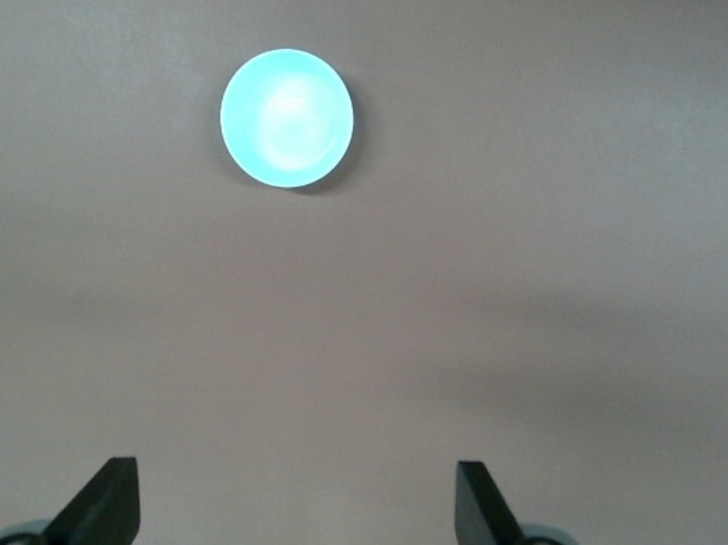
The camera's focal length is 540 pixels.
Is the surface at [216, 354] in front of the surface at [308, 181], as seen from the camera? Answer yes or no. No
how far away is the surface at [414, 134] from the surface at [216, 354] 307 millimeters
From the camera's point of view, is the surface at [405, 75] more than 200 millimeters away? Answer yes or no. Yes
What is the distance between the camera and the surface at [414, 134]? 522 millimeters
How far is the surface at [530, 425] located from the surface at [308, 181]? 346 millimeters
